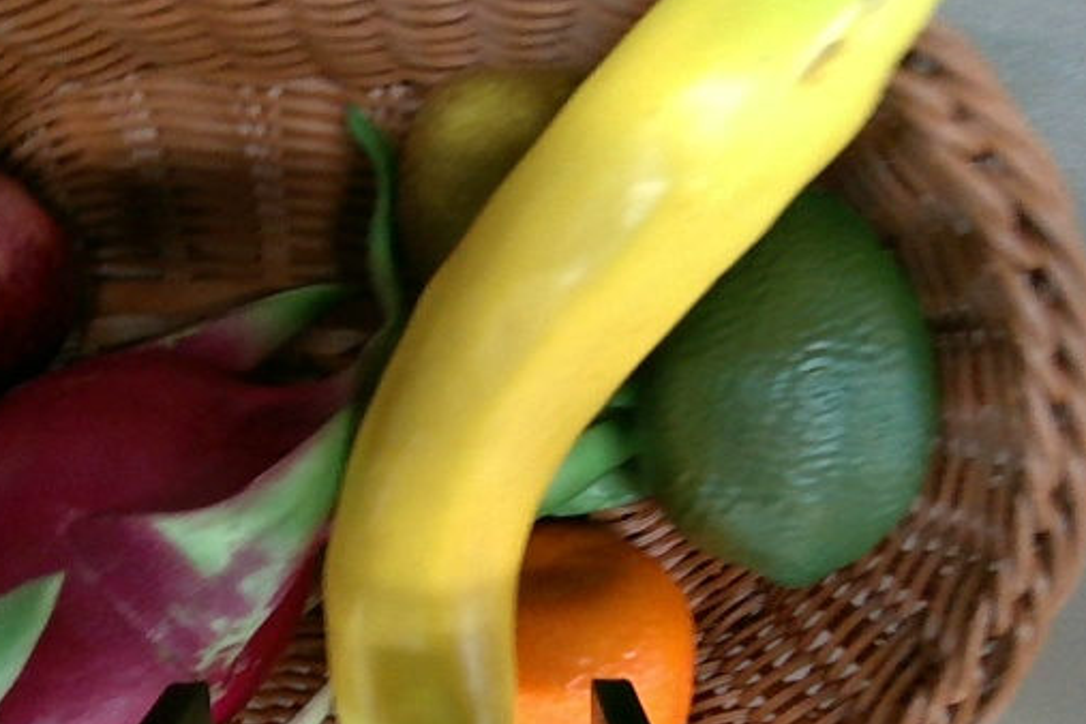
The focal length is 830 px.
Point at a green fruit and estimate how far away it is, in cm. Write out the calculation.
Pixel: (793, 418)
Endpoints: (683, 532), (913, 293)
Size in the image = √((913 − 683)² + (532 − 293)²) = 332 px
Real size ≈ 6.8 cm
Distance = focal length × real size / size in the image = 830 × 6.8 / 332 = 17.0 cm
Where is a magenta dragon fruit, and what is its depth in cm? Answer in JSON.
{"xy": [88, 532], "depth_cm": 17.1}
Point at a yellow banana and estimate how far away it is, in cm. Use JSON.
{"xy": [577, 363], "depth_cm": 14.6}
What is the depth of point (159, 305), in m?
0.25
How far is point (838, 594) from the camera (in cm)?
21.4
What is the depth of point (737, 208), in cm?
13.1
